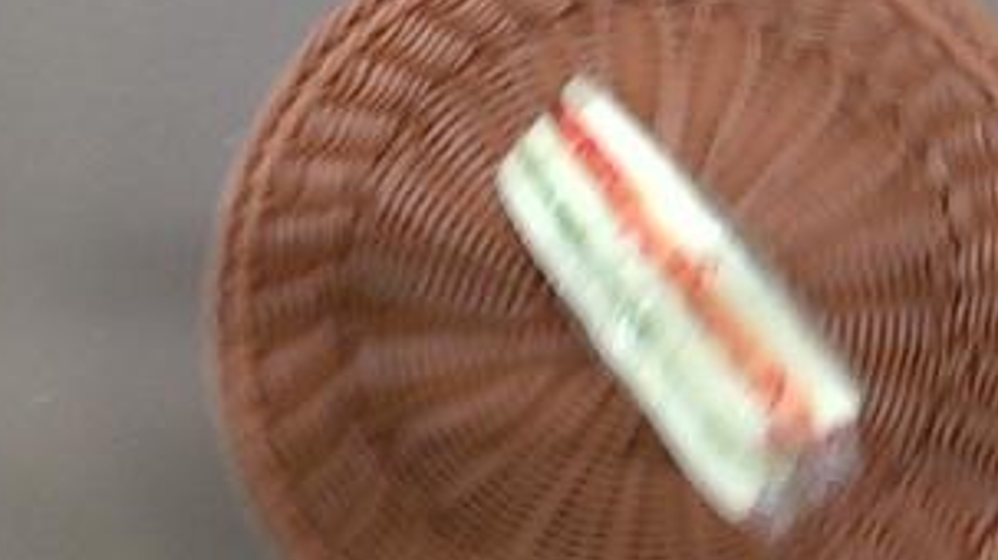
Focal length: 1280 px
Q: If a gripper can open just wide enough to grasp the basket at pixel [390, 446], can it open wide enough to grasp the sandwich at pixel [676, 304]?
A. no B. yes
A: B
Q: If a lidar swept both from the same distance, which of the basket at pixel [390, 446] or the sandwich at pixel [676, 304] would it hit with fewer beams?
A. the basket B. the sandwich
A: B
